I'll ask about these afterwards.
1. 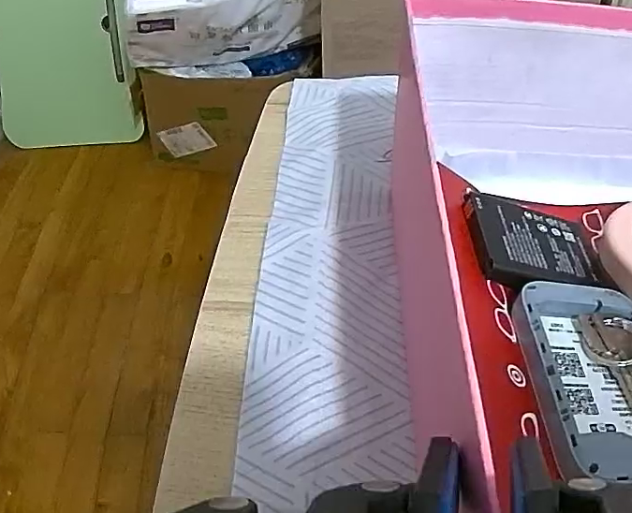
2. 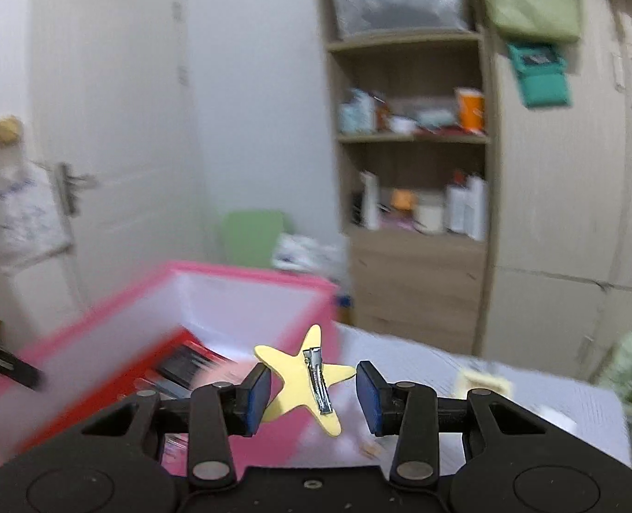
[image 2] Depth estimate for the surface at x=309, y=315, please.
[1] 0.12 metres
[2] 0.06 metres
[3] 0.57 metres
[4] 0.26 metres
[4]
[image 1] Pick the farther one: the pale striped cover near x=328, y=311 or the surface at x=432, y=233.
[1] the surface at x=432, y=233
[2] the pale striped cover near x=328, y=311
[2]
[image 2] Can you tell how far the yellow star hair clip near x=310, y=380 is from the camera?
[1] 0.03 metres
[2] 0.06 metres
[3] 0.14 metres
[3]
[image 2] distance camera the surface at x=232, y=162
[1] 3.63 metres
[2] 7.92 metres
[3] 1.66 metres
[3]
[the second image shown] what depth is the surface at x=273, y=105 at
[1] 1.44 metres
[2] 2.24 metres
[1]
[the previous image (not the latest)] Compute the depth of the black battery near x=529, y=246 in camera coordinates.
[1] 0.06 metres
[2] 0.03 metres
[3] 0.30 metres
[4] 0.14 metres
[3]
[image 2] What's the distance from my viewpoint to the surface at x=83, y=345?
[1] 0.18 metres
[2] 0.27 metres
[2]
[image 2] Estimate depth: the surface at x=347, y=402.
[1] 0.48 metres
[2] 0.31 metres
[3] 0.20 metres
[2]
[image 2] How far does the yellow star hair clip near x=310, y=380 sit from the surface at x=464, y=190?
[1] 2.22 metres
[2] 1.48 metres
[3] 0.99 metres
[3]
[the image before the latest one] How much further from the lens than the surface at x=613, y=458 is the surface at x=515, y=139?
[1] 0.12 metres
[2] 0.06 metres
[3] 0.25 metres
[1]
